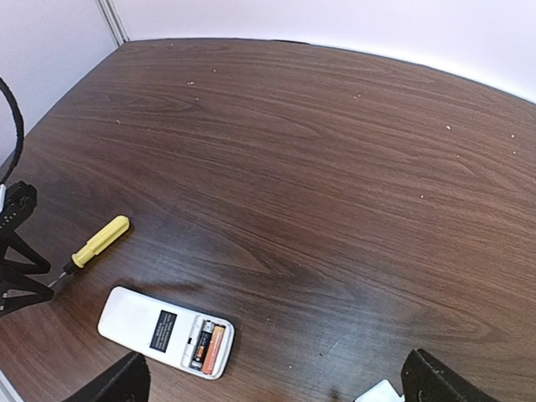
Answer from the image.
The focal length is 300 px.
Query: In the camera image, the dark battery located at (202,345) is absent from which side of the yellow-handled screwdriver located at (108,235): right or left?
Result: left
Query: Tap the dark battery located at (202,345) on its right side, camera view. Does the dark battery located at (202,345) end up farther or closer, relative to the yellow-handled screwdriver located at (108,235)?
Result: closer
